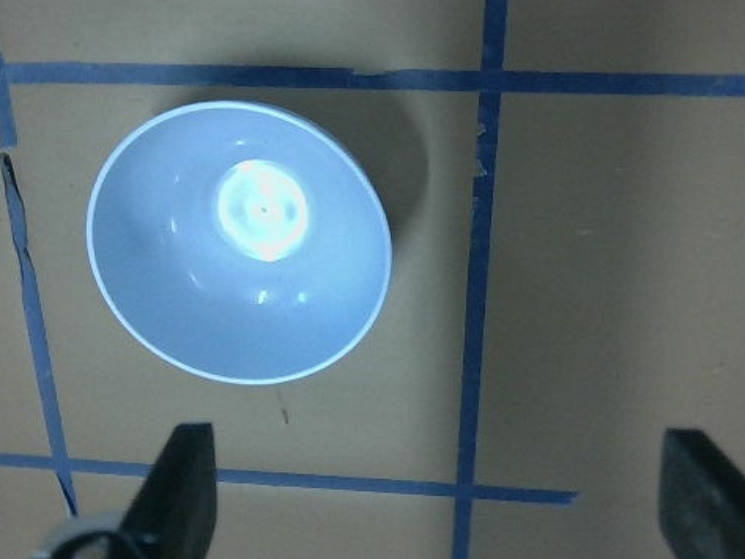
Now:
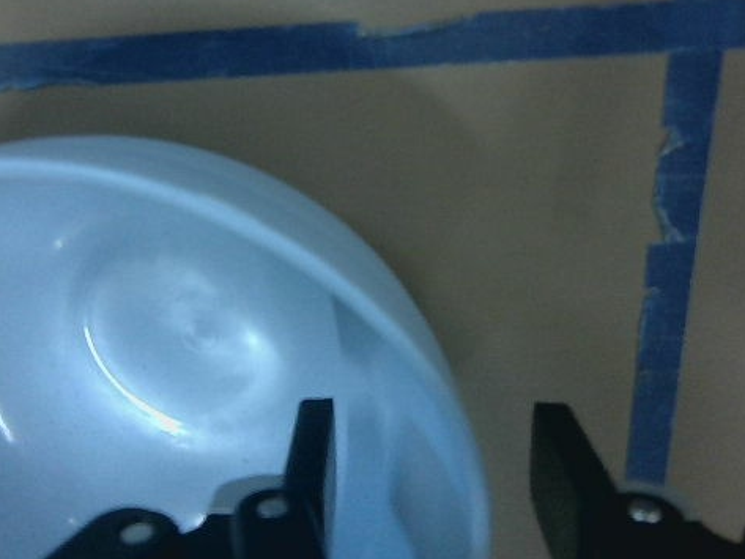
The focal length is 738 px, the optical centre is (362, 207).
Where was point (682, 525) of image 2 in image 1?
on the gripper
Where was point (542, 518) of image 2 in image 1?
on the gripper
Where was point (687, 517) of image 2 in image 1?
on the gripper
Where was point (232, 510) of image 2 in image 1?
on the gripper
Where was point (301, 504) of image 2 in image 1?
on the gripper
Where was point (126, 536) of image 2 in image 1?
on the gripper
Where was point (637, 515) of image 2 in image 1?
on the gripper
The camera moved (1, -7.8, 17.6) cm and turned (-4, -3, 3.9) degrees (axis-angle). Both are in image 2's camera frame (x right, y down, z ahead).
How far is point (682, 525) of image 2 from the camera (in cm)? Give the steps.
Same point in image 1: it moves with the camera, so can't triangulate
Depth by eye ≈ 10.3 cm
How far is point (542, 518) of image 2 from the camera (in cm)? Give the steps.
Same point in image 1: it moves with the camera, so can't triangulate
Depth by eye ≈ 13.9 cm
